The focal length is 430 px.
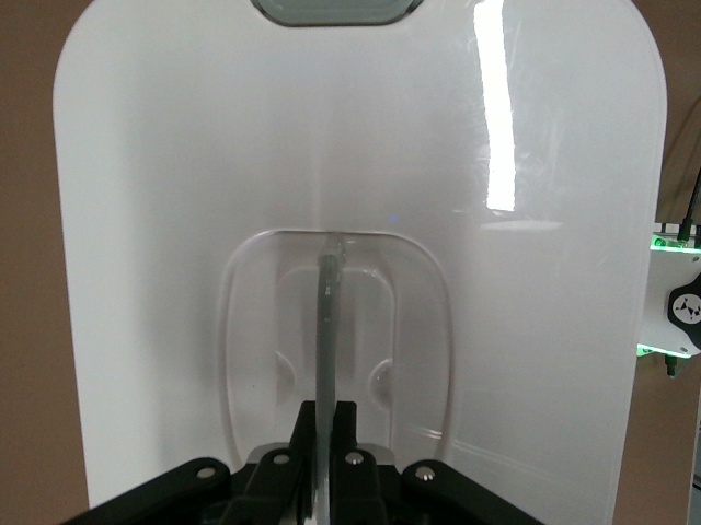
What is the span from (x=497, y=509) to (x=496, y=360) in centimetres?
8.3

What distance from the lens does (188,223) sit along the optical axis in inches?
6.77

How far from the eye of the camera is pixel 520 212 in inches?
6.36

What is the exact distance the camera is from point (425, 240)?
0.544 feet

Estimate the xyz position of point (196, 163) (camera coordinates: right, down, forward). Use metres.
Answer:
(-0.062, -0.041, 0.167)

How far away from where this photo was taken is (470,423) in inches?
7.06

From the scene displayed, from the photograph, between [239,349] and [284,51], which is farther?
[239,349]

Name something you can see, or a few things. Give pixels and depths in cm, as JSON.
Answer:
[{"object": "lid", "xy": [197, 164], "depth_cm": 16.7}]

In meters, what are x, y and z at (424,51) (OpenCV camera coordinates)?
(0.026, -0.078, 0.153)

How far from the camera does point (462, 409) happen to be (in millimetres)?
178

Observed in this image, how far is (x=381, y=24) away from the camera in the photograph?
0.154 metres

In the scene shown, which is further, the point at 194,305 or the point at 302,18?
the point at 194,305

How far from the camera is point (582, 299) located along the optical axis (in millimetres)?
167

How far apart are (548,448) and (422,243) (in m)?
0.104

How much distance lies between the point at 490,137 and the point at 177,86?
0.392 ft

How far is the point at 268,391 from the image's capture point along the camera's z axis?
18.3cm

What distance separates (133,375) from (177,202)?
0.256 ft
